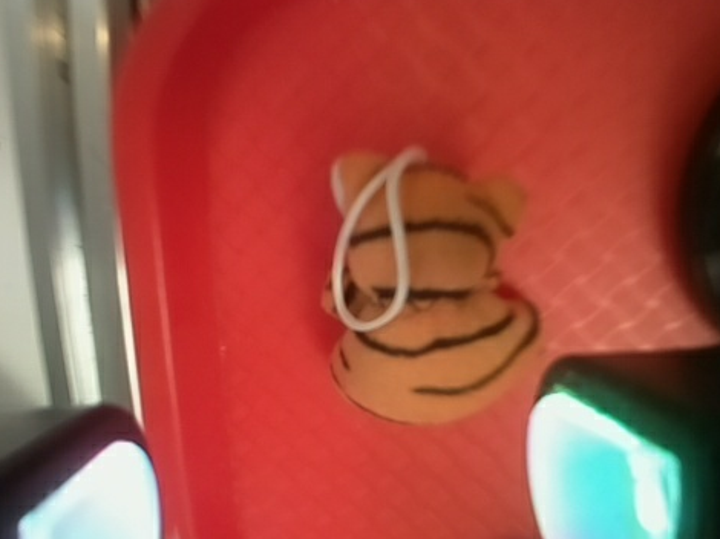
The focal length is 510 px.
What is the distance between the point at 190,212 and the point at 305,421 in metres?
0.065

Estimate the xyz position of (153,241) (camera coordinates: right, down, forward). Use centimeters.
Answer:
(-4.9, -0.7, 11.8)

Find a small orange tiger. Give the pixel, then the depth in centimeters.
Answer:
(425,305), 9.3 centimeters

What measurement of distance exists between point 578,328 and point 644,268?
0.070ft

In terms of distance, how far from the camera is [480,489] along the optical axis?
0.458 ft

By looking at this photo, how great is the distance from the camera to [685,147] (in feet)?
0.379

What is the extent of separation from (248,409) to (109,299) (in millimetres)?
48

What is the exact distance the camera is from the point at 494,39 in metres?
0.115

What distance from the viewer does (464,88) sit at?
118 mm

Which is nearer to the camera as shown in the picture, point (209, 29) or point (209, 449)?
point (209, 29)

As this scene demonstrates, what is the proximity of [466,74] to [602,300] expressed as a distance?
0.065m

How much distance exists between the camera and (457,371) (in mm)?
94

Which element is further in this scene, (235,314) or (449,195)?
(235,314)

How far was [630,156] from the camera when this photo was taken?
11.7cm

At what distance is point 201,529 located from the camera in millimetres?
144

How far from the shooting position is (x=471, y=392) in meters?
0.096

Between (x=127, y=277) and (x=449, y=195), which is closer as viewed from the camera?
(x=449, y=195)

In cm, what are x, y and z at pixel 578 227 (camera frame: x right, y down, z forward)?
(5.3, -1.0, 12.2)
